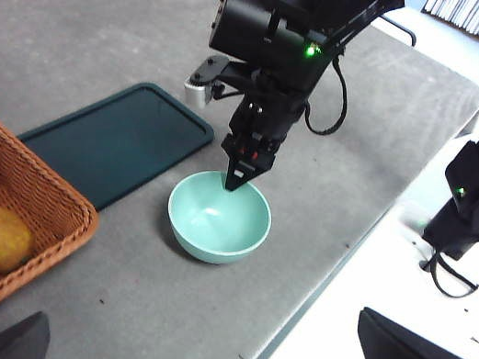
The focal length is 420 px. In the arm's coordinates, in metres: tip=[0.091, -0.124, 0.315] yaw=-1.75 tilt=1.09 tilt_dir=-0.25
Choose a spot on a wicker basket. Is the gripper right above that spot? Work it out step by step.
Wicker basket: at (43, 196)
Going straight down, the gripper lands: below the image
Gap right in the image ≈ -0.151 m
Gap up in the image ≈ 0.267 m
Image right, in the arm's axes = (cos(yaw), sin(yaw)) = (cos(-1.75), sin(-1.75)) = (-0.178, -0.984)
Image up, in the arm's axes = (-sin(yaw), cos(yaw)) = (0.984, -0.178)
Move = gap right × image right + gap up × image up = -0.151 × (-0.178, -0.984) + 0.267 × (0.984, -0.178) = (0.290, 0.101) m
Goal = tip + move = (0.091, -0.124) + (0.290, 0.101) = (0.381, -0.023) m
Length of the move = √(0.290² + 0.101²) = 0.307 m
Lined up (within 0.02 m)? 0.307 ≥ 0.02, so no
